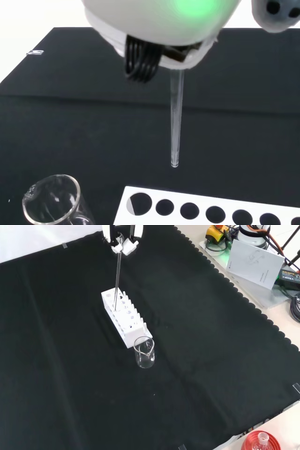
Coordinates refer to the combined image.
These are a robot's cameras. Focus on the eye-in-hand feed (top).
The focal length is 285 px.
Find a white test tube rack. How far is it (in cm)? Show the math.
Position in the image: (202, 207)
Edges: (119, 205), (279, 205)
Apparent size = 279 - 119 = 160 px
Physical size ≈ 18.6 cm
Depth = focal length · physical size / apparent size = 285 · 18.6 / 160 = 33.1 cm
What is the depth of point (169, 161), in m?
0.49
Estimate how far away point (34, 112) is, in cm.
62.0
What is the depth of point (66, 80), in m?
0.70
